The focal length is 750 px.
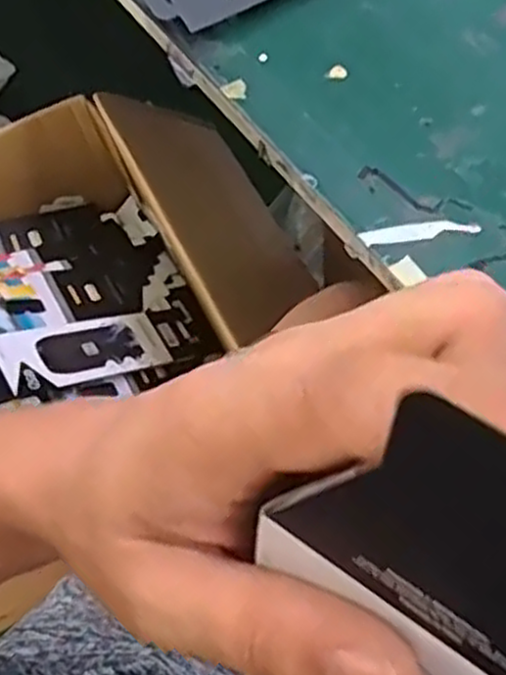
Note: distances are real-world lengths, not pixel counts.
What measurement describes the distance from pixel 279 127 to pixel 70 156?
0.54 metres

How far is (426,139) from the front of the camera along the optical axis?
449 millimetres

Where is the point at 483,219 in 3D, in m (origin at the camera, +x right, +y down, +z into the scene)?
(0.132, -0.067, 0.421)

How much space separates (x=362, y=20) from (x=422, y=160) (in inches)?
4.55

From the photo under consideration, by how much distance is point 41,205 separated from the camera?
3.224 ft

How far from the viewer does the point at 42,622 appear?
0.51m

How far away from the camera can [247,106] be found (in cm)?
47.3

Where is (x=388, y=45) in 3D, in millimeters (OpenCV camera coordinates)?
(88, -188, 480)

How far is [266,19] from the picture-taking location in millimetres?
496

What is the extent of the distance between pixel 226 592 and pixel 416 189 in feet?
1.09

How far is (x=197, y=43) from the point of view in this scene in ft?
1.60

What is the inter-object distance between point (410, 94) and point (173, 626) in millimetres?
392

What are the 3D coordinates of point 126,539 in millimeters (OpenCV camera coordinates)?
(-28, 44, 165)

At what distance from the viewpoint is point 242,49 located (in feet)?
1.60

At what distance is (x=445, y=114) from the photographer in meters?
0.46

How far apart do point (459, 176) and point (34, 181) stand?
2.145 feet

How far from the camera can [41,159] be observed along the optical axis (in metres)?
0.92
